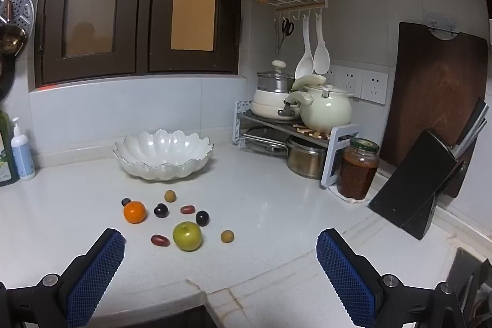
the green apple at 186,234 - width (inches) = 1.9
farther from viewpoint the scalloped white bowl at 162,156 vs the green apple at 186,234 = scalloped white bowl
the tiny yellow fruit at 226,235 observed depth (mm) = 395
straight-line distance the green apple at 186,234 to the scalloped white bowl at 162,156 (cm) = 41.1
